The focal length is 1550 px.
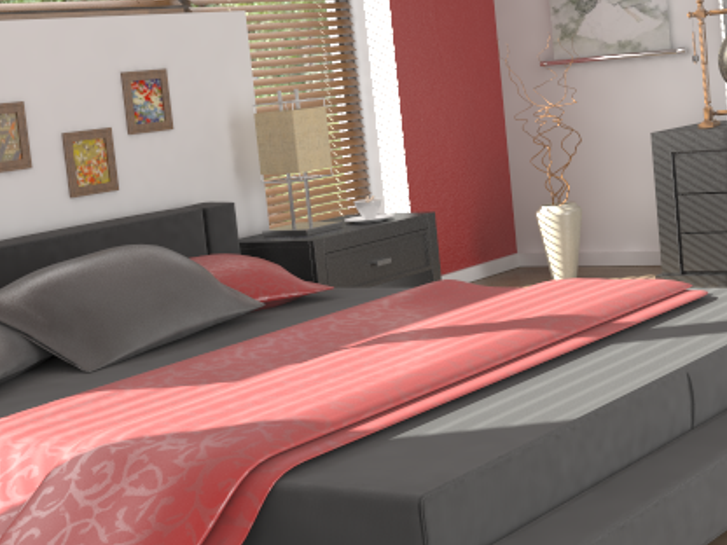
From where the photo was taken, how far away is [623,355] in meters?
3.21

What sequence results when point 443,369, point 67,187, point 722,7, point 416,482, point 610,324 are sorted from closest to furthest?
point 416,482
point 443,369
point 610,324
point 67,187
point 722,7

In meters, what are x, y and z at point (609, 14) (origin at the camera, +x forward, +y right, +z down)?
(6.56, 1.05, -1.10)

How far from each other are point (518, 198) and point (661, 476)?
434 cm

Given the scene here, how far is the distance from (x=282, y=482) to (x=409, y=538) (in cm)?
26

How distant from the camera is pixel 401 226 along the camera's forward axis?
213 inches

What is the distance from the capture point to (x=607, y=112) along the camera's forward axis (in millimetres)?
6662

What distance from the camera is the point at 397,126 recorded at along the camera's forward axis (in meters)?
6.36

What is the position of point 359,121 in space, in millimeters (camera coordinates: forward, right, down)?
(6438, -17, -628)

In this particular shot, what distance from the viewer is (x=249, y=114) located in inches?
215

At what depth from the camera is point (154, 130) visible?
16.6 feet

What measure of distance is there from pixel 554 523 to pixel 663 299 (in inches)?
51.8

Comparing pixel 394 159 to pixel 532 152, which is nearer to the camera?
pixel 394 159

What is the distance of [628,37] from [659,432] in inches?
152

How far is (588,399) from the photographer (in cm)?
284

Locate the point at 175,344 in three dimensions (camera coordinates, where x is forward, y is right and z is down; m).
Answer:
(3.95, -0.47, 0.18)

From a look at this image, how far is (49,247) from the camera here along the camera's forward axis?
4.49 metres

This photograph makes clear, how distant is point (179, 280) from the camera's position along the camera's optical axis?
407cm

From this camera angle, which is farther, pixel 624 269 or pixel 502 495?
pixel 624 269

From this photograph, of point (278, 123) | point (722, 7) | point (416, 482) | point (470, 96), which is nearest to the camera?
point (416, 482)

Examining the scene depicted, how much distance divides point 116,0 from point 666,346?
110 inches

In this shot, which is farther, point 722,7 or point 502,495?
point 722,7

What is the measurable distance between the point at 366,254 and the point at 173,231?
0.71 metres
